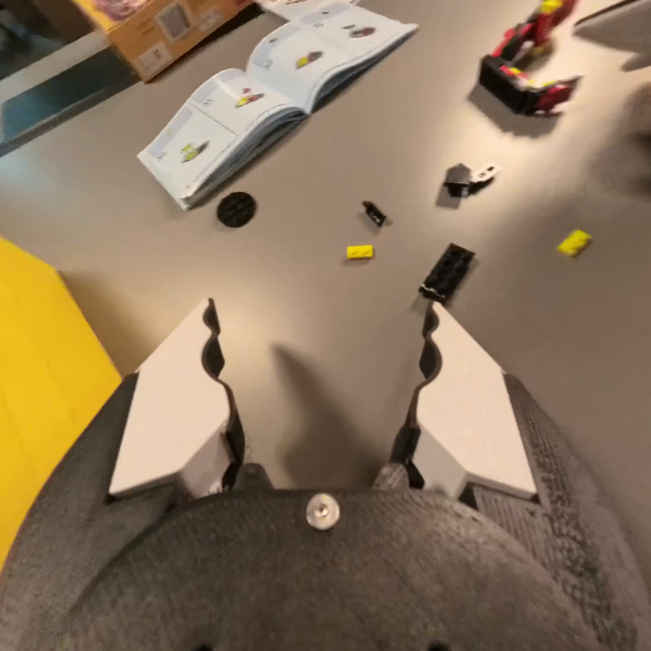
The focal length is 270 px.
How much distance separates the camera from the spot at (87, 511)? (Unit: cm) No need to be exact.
5 centimetres
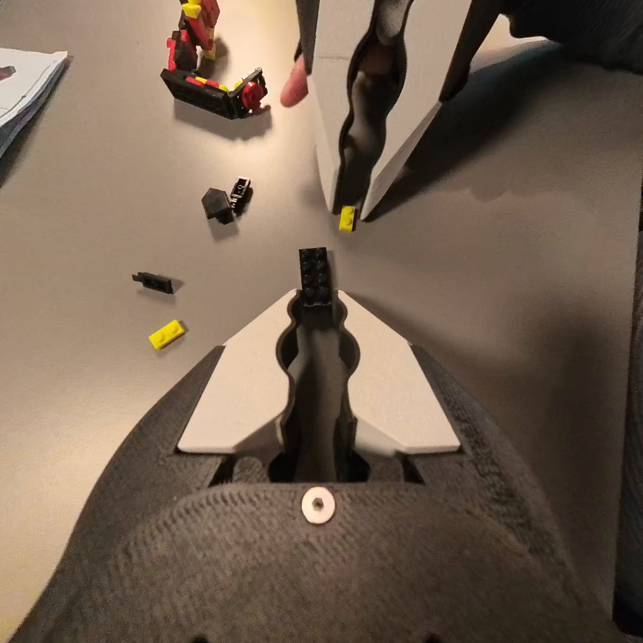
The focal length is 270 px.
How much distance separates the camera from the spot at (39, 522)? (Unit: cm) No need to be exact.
12 centimetres
